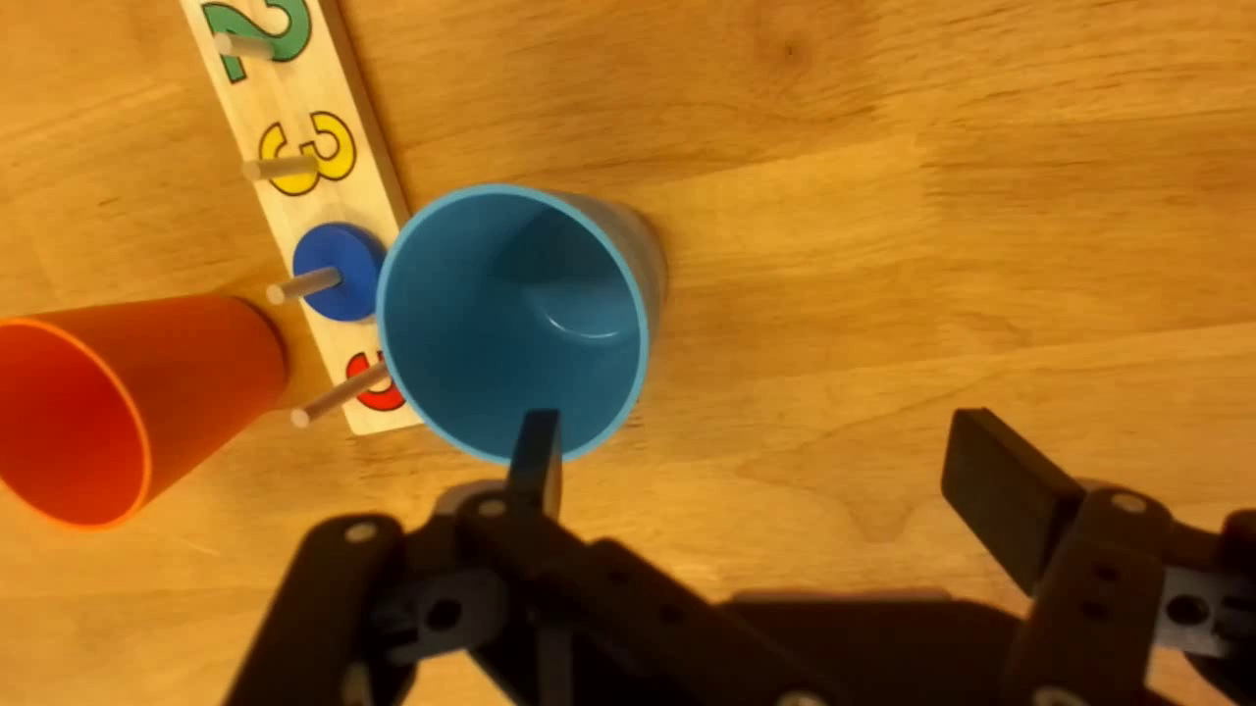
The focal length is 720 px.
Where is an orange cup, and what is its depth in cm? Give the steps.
Location: (211, 373)
Edge pixels: (130, 302), (153, 497)
Size in the image = √((153 - 130)² + (497 - 302)²) = 196 px
True size ≈ 7.2 cm
Depth = focal length · true size / size in the image = 720 · 7.2 / 196 = 26.4 cm
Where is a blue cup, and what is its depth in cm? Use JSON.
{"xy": [470, 313], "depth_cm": 24.0}
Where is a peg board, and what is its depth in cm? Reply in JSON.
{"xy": [290, 185], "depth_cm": 27.5}
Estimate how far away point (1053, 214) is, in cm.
23.0
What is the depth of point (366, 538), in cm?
10.3
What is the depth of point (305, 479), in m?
0.334
